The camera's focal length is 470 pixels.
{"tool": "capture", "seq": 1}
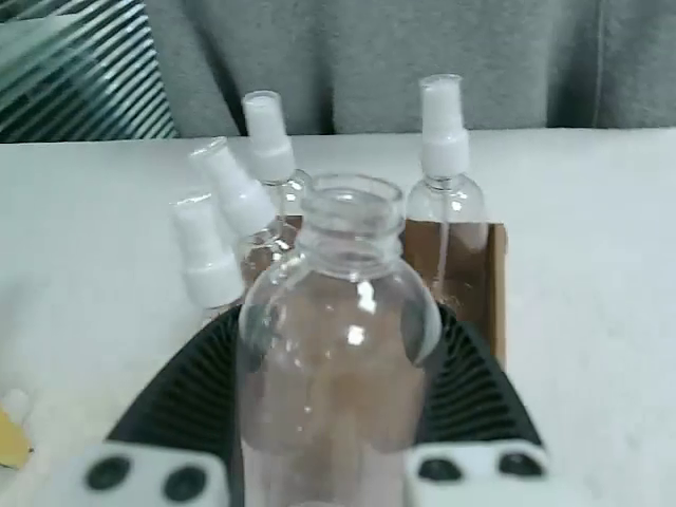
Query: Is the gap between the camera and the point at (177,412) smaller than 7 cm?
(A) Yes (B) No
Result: B
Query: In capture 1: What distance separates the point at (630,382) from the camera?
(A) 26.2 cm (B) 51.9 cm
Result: A
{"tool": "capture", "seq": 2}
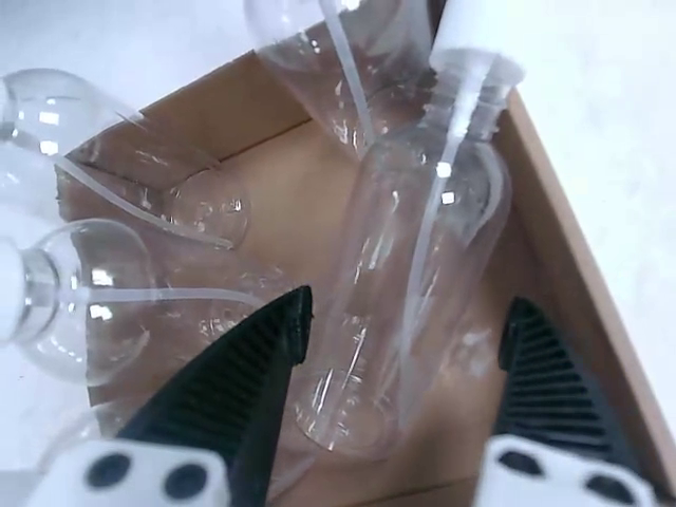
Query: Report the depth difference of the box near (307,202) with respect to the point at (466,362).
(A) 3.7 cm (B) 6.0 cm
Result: A
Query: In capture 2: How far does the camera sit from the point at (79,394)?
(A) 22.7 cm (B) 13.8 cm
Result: A
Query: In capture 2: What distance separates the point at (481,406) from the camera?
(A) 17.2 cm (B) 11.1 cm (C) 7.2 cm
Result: A
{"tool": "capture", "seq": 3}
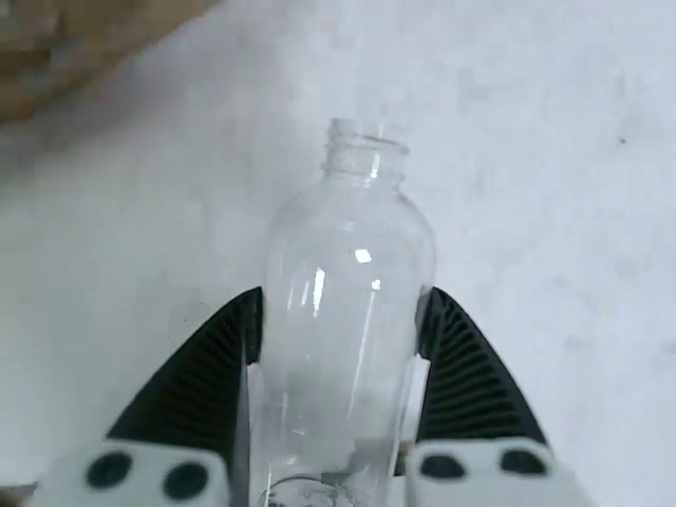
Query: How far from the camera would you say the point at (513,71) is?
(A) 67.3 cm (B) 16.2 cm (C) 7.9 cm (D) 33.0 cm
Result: B
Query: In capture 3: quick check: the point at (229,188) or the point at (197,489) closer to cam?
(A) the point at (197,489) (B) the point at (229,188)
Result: A
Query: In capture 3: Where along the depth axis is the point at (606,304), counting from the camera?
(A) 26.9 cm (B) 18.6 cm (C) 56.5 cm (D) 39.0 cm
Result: B
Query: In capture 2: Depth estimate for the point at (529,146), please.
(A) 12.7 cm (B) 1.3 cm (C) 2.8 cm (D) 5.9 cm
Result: A
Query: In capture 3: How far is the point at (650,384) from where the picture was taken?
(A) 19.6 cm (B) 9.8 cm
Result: A
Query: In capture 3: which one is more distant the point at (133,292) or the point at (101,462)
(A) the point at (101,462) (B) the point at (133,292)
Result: B
